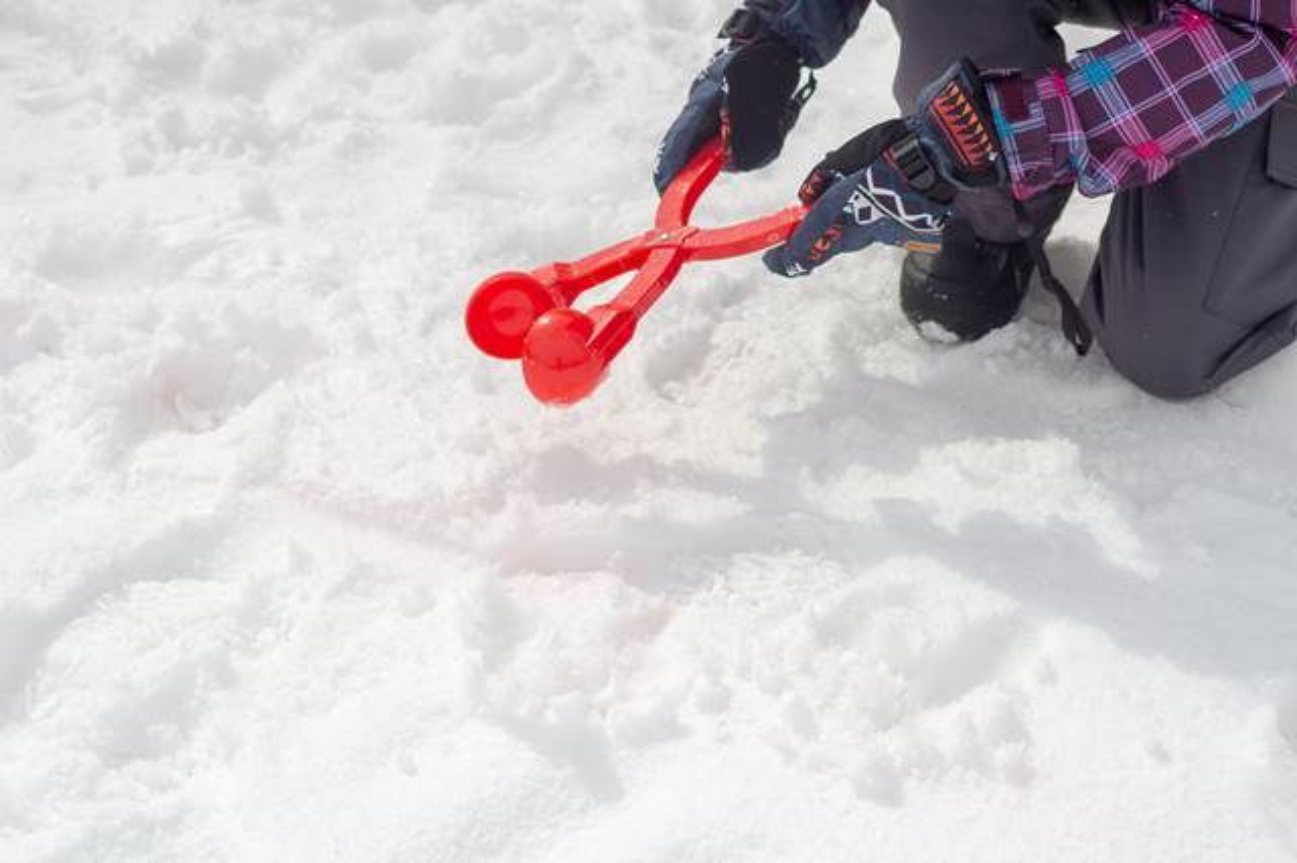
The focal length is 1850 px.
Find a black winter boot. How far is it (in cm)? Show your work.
Position in the image: (963, 286)
Opposite edges: (900, 306), (1032, 264)
Size in pixels = sqrt((1032 - 900)^2 + (306 - 264)^2) = 139 px
Physical size: about 12.4 cm
Depth = focal length * physical size / size in pixels = 1850 * 12.4 / 139 = 165.0 cm
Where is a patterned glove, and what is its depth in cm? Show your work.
Position in the image: (896, 179)
Opposite edges: (775, 272), (989, 110)
Size in pixels = sqrt((989 - 775)^2 + (272 - 110)^2) = 268 px
Physical size: about 22.1 cm
Depth = focal length * physical size / size in pixels = 1850 * 22.1 / 268 = 152.6 cm
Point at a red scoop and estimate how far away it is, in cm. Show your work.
Position in the image: (608, 327)
Opposite edges: (491, 355), (803, 209)
Size in pixels = sqrt((803 - 491)^2 + (355 - 209)^2) = 344 px
Physical size: about 28.6 cm
Depth = focal length * physical size / size in pixels = 1850 * 28.6 / 344 = 153.8 cm
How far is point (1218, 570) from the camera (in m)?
1.471
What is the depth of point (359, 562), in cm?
148.8
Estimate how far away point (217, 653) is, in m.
1.416
